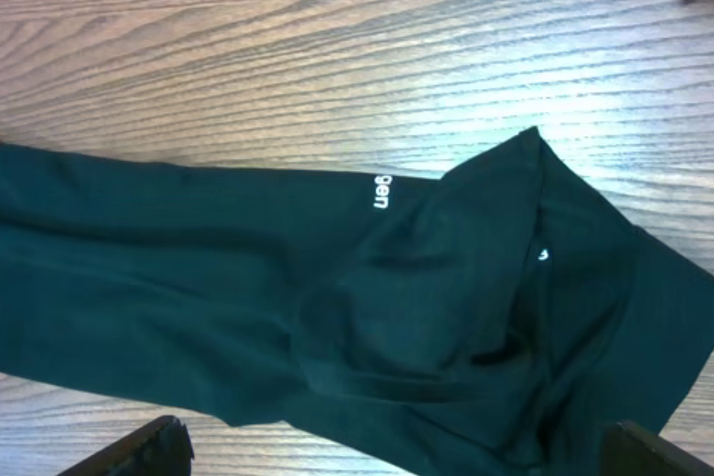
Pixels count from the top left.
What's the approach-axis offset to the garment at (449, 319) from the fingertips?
18.8 cm forward.
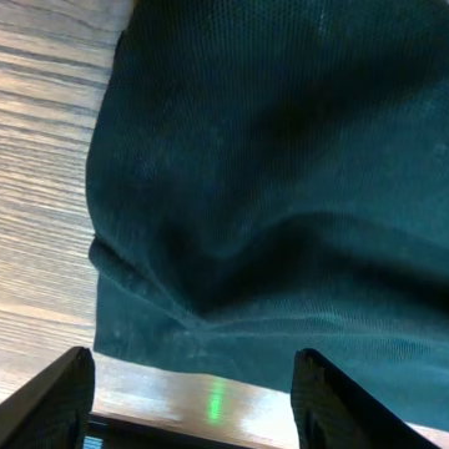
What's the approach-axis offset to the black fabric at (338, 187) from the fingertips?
3.2 cm forward.
